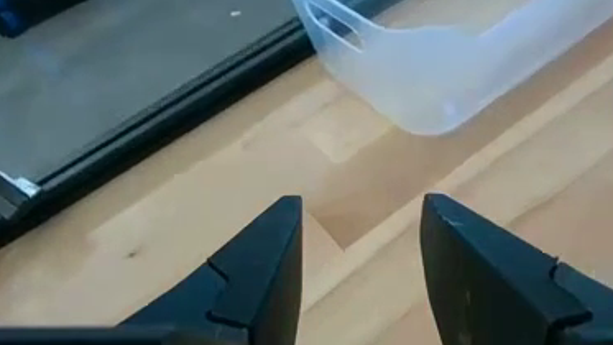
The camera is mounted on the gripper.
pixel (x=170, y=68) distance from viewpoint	2.04 m
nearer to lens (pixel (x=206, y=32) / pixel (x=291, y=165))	Pixel (x=291, y=165)
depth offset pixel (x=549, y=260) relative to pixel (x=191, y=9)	-2.22 m
